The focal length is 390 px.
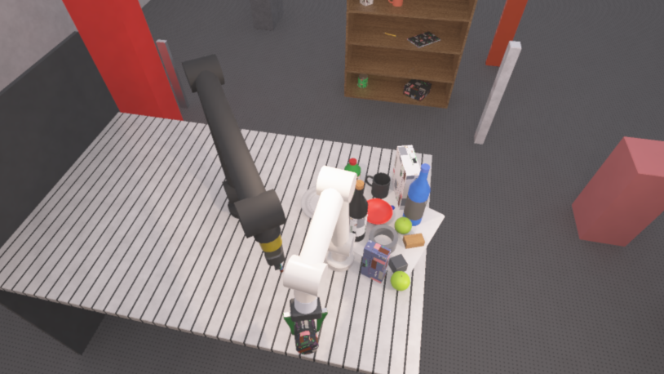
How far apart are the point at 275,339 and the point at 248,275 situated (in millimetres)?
258

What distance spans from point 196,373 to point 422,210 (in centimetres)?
142.1

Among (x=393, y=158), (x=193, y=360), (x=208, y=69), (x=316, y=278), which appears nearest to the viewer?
(x=316, y=278)

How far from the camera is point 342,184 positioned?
1009mm

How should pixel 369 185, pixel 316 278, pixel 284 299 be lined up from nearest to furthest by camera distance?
pixel 316 278
pixel 284 299
pixel 369 185

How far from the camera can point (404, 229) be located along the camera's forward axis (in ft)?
4.851

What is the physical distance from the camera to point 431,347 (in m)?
2.039

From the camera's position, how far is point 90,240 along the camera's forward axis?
4.922ft

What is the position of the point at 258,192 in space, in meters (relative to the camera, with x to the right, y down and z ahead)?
(-0.179, 0.013, 0.950)

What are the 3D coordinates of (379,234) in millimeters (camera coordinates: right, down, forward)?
(186, 186, 1517)

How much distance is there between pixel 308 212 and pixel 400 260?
0.416 metres

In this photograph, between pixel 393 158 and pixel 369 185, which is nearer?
pixel 369 185

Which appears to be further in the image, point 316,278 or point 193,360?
point 193,360

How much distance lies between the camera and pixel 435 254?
240.5 cm

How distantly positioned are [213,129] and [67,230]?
931mm

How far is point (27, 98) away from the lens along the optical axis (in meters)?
1.501

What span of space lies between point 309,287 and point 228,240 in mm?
674

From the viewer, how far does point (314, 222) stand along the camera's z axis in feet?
3.251

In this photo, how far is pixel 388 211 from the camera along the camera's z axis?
5.168 feet

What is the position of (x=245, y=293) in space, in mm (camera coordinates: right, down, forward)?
(-306, 376, 1358)

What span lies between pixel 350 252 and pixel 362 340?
0.285 m

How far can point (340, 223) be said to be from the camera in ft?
3.857
